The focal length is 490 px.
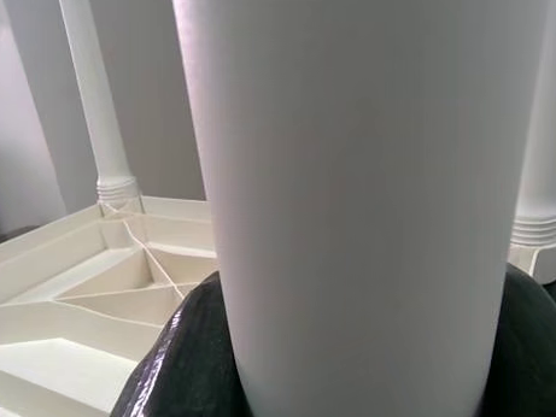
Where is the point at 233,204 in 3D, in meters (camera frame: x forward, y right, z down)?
(0.055, -0.005, 0.000)

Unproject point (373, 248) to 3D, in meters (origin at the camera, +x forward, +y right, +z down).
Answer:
(0.051, 0.010, 0.004)

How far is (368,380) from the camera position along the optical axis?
0.053 m

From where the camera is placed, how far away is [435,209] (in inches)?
1.99

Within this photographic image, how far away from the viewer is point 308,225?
0.052 metres

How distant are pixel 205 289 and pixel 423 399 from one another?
0.116 ft

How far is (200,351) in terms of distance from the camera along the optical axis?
0.061 meters

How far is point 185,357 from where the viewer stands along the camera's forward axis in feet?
0.198

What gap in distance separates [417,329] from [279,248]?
1.8 centimetres

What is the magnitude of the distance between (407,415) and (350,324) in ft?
0.045

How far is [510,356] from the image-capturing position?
0.190ft

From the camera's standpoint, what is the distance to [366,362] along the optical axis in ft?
0.174

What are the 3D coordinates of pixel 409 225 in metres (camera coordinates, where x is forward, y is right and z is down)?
(0.050, 0.014, 0.002)

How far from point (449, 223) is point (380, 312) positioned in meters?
0.012

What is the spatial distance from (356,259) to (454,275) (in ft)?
0.037

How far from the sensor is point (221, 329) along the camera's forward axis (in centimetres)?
6.6

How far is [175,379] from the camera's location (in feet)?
0.189
